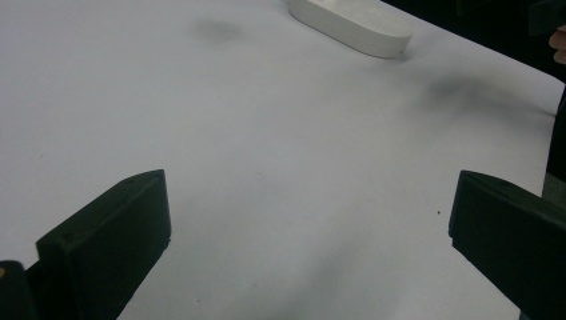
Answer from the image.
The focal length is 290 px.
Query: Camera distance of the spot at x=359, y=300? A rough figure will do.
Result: About 15cm.
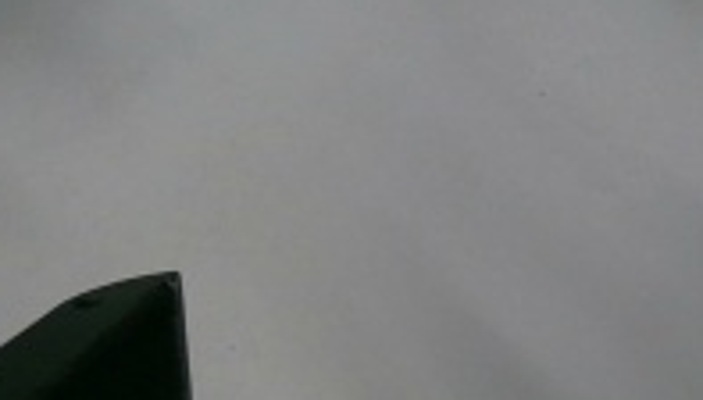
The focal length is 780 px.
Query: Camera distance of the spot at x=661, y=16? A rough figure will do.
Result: About 26cm.
